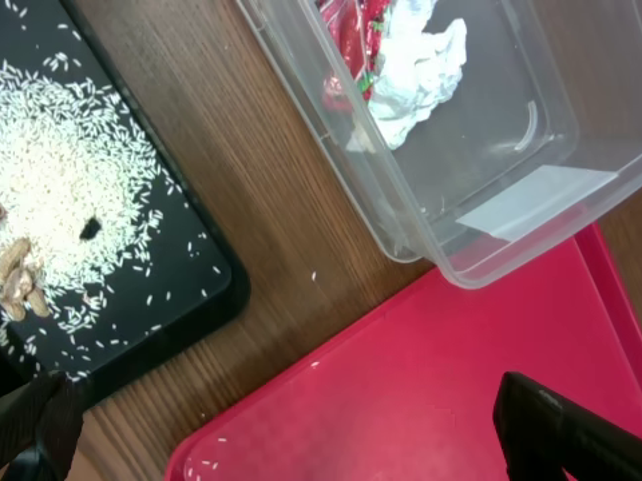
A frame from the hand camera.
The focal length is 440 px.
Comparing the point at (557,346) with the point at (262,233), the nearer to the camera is the point at (262,233).
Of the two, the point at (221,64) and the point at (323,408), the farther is the point at (323,408).
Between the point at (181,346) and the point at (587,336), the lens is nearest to the point at (181,346).
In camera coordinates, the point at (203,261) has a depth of 30.8 cm.
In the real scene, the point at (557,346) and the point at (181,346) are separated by 32.9 cm, point to point.
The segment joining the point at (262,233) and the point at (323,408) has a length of 15.3 cm.
